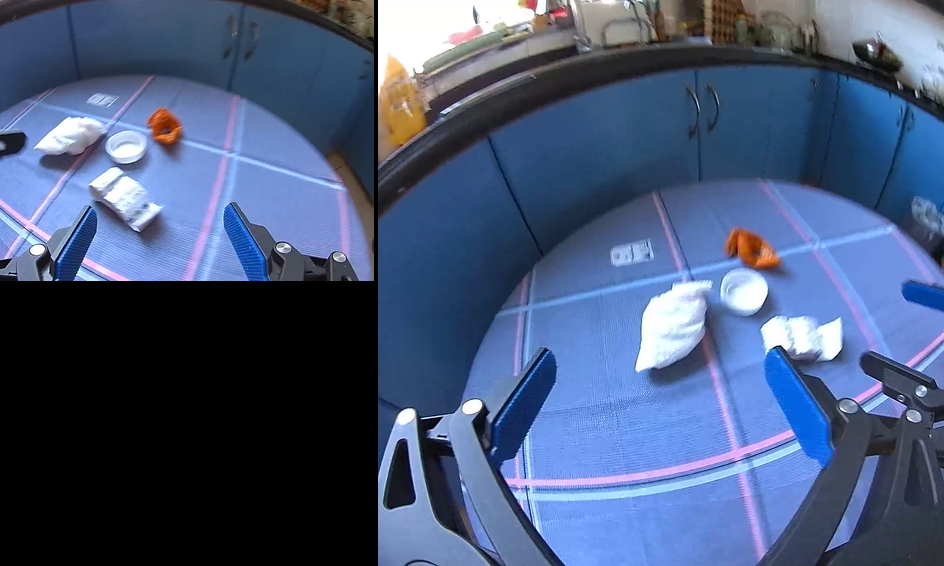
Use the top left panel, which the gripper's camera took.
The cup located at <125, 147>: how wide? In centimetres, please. ~4.6 cm
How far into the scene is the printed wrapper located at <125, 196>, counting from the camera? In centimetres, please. ~17.3 cm
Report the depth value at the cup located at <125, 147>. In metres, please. ~0.232 m
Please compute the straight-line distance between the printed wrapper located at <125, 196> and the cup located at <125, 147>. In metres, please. ~0.073 m
